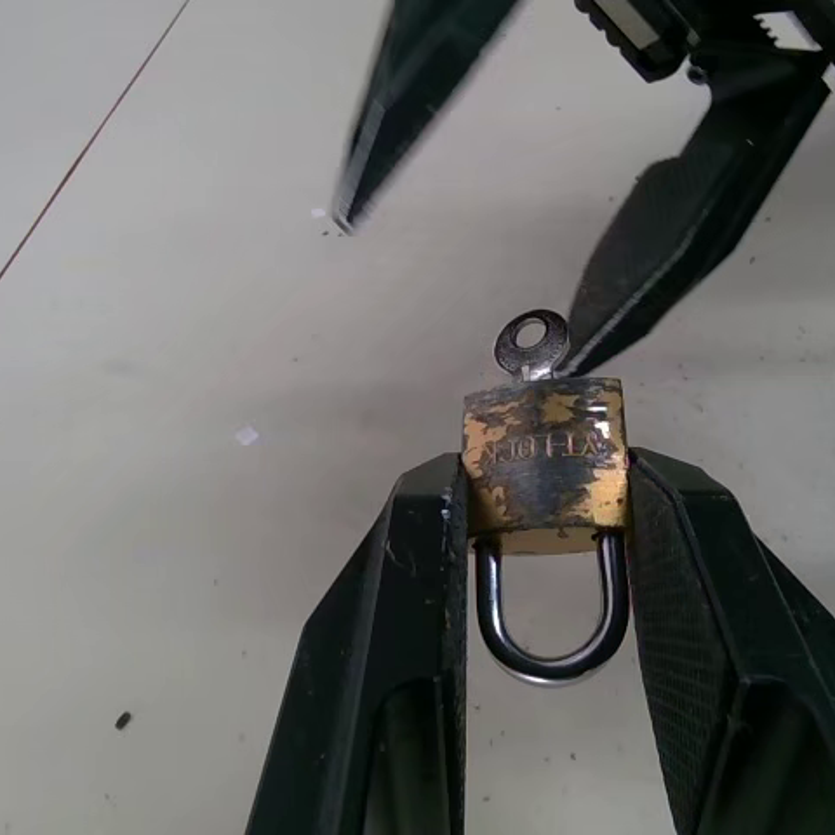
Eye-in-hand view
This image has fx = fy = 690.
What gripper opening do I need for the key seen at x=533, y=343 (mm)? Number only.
11
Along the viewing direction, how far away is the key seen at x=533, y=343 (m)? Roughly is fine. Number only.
0.11
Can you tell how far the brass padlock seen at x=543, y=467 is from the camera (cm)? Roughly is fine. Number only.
9
